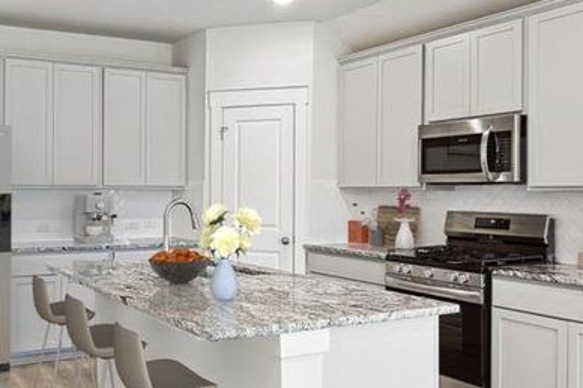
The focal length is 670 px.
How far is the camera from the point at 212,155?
18.1ft

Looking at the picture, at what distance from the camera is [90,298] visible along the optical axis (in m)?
4.56

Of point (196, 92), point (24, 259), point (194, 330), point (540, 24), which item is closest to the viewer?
point (194, 330)

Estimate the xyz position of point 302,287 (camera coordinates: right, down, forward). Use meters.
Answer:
(0.03, 0.42, 3.05)

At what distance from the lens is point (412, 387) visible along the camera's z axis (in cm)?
268

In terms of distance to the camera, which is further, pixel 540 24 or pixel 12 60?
pixel 12 60

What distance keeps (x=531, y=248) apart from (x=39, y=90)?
12.0 feet

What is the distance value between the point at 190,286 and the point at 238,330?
990 millimetres

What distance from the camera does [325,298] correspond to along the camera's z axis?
2740 millimetres

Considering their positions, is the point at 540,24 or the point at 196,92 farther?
the point at 196,92

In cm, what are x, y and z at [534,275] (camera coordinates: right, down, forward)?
(121, 42, 376)

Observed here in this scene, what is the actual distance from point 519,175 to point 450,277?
0.72m

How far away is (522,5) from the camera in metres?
4.37

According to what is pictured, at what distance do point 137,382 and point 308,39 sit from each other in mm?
3766

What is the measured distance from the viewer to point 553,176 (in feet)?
13.3

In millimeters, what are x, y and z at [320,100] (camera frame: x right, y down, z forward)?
(203, -744, 5438)

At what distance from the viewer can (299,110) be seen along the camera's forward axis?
5408 millimetres

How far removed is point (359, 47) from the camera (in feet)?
18.1

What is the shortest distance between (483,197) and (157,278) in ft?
8.22

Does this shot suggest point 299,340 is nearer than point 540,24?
Yes

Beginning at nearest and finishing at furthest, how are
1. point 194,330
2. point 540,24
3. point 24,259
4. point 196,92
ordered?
1. point 194,330
2. point 540,24
3. point 24,259
4. point 196,92

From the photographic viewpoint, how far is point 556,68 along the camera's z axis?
401 cm

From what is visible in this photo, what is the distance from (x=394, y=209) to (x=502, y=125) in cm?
132
